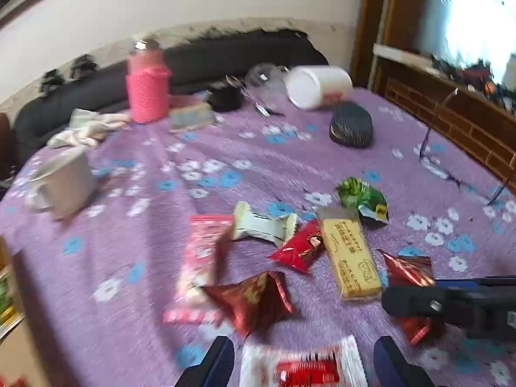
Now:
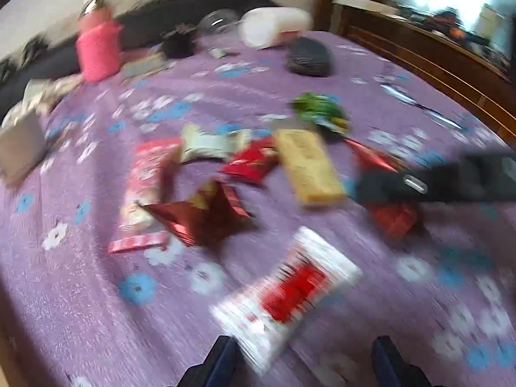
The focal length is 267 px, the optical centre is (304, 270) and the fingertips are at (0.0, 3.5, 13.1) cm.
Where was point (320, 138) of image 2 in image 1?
[362, 227]
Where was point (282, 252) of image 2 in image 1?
[323, 341]
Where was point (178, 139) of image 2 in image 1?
[231, 217]
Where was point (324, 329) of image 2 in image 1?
out of view
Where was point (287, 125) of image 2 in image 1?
[333, 213]
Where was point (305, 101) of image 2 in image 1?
[349, 187]
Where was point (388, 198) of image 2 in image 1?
[412, 314]
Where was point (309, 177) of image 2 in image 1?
[350, 272]
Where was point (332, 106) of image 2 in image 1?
[374, 193]
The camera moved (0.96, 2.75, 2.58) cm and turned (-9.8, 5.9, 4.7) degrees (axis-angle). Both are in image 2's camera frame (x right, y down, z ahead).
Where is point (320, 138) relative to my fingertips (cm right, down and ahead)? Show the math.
Match in image 1: (362, 227)
Lens distortion: too large to triangulate
Depth by eye ~ 19.0 cm
Right of the camera ~ 1.2 cm
Down from the camera ~ -10.3 cm
From the fingertips = (right, down, depth) - fingertips = (1.2, -10.3, 19.0) - (0.0, 3.5, 13.1) = (1.2, -13.8, 5.9) cm
Would the fingertips close on that exact spot? no
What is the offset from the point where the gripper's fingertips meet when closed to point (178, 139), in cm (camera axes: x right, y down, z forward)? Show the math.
Match in image 1: (231, 217)
Lens distortion: too large to triangulate
Depth by eye ~ 17.7 cm
Right of the camera ~ -10.0 cm
Down from the camera ~ -10.4 cm
From the fingertips = (right, down, depth) - fingertips = (-10.0, -10.4, 17.7) - (0.0, 3.5, 13.1) = (-10.0, -13.9, 4.6) cm
Would the fingertips close on that exact spot? no
